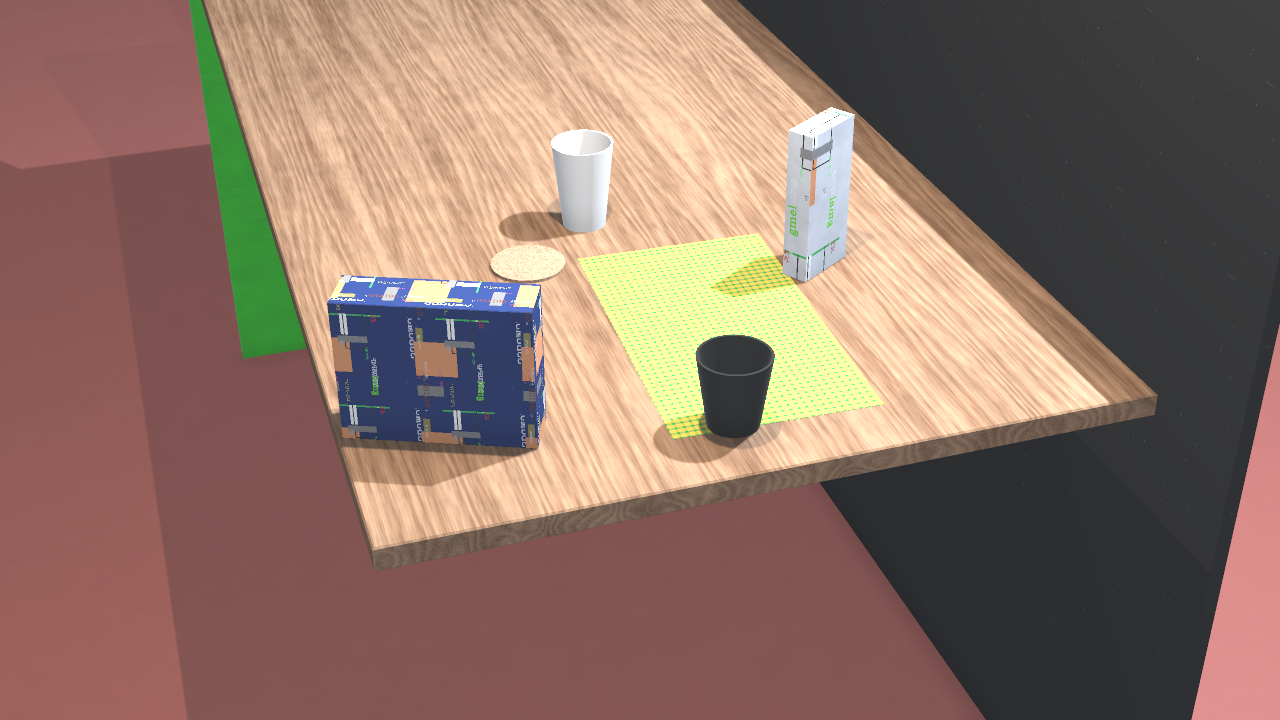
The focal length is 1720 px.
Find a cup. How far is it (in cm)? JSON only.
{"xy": [583, 177], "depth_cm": 216.3}
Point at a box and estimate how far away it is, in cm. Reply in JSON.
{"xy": [439, 360], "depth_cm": 175.5}
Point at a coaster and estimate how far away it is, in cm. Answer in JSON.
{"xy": [528, 264], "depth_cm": 213.4}
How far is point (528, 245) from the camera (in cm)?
217.7
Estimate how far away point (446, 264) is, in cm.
214.4
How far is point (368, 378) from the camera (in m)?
1.776
